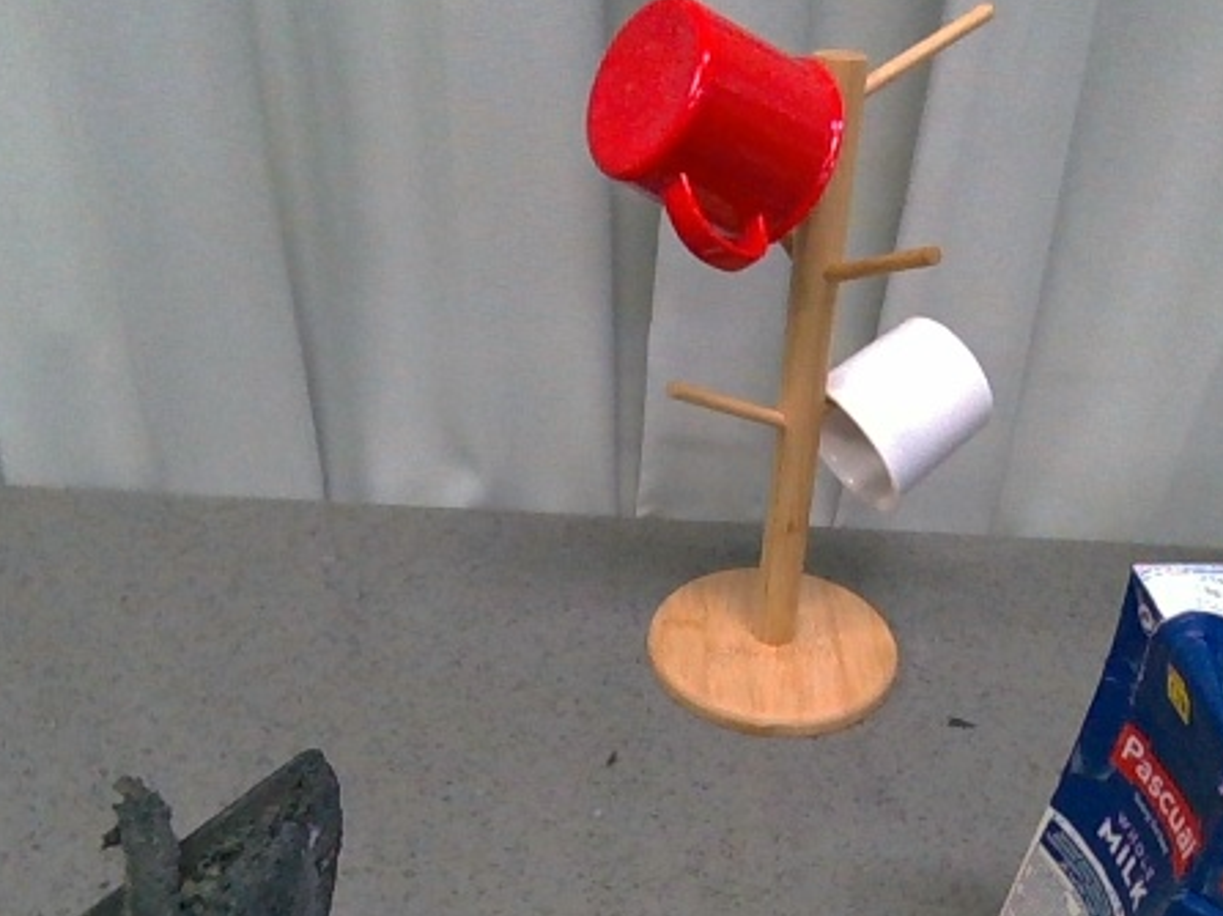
Input: Let's figure out how wide the red mug is.
(A) 9.2 cm (B) 4.7 cm
Output: (A)
Input: open gripper how much for the cup at (911, 396)?
(A) 6.3 cm (B) 3.3 cm
Output: (A)
Input: How long is the cup at (911, 396) please?
(A) 8.9 cm (B) 4.6 cm
Output: (A)
Input: how far is it the cup at (911, 396) to the red mug at (717, 122)
(A) 6.7 cm (B) 27.0 cm (C) 10.7 cm (D) 17.0 cm
Output: (D)
